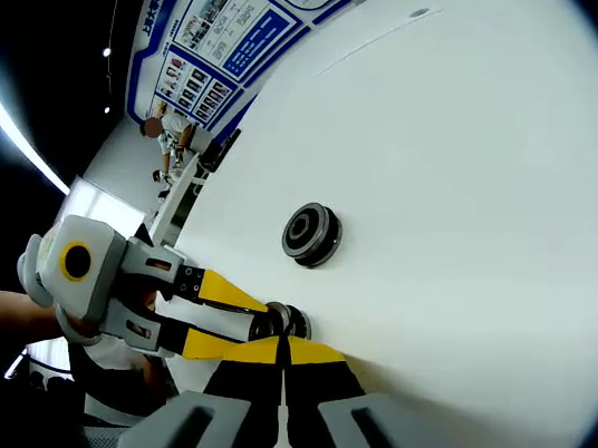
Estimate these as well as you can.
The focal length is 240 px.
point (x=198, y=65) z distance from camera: 2238 mm
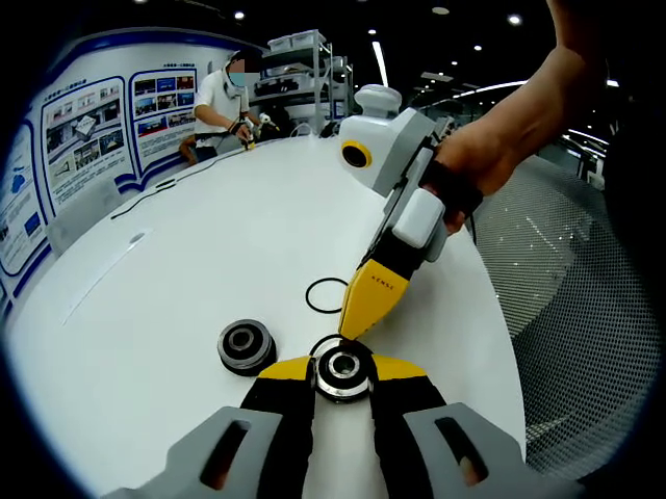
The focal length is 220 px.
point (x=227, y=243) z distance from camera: 276 mm
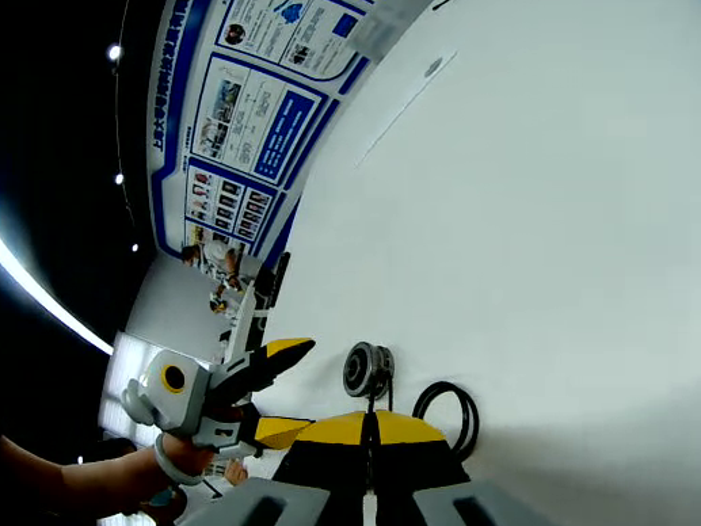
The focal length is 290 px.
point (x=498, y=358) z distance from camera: 117 mm
